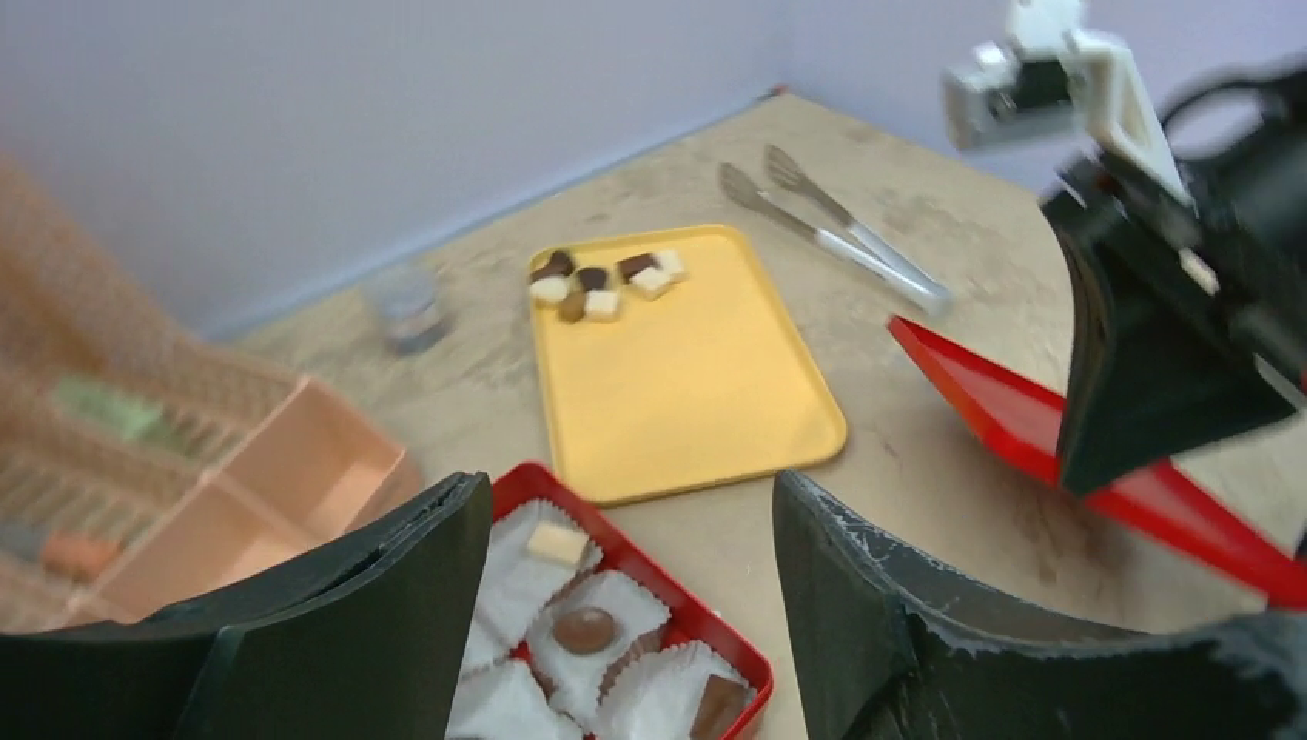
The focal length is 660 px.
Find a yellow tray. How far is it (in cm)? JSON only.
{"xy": [692, 404], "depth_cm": 52.7}
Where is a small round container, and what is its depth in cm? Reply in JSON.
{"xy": [401, 293], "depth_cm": 55.4}
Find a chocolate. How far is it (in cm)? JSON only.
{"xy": [587, 625], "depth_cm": 38.9}
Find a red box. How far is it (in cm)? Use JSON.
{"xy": [529, 481], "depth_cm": 42.7}
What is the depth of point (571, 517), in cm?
43.0
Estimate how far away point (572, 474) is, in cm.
48.1
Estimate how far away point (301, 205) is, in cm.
60.8
